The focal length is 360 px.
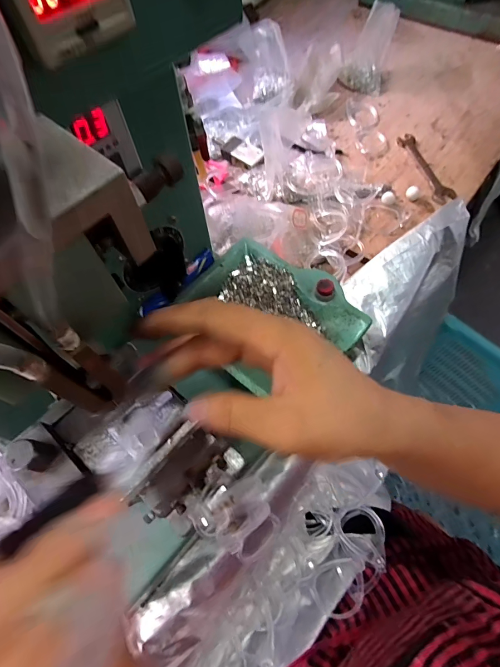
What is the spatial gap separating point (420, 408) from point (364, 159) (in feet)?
1.994

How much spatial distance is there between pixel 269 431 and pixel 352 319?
26.2cm

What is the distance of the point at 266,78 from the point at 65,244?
81.2 cm

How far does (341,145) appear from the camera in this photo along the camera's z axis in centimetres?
70.2

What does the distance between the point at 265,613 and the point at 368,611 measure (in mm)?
117

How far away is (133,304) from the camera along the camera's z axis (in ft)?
1.299

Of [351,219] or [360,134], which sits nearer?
[351,219]

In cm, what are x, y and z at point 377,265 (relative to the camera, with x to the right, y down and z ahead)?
(18.0, -9.6, 50.3)

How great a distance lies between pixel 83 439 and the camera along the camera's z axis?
9.55 inches

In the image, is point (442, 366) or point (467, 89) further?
point (442, 366)

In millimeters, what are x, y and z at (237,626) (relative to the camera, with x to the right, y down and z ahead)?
(-15, 350, 428)

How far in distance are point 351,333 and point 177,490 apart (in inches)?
9.38

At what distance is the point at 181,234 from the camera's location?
391 millimetres

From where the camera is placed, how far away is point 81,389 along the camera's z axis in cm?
16.8

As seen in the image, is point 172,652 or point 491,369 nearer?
point 172,652

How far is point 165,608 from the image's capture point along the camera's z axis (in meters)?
0.340

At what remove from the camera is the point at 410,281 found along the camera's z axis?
1.612ft

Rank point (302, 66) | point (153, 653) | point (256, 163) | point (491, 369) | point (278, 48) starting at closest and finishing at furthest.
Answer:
point (153, 653) → point (256, 163) → point (278, 48) → point (302, 66) → point (491, 369)

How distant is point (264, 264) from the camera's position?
17.61 inches

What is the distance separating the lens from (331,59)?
2.517ft

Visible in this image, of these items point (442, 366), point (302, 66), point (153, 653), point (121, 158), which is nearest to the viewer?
point (121, 158)

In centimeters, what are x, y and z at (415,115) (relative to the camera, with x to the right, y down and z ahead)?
(36.9, -48.6, 79.8)

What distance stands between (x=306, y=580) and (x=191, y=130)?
51.3cm
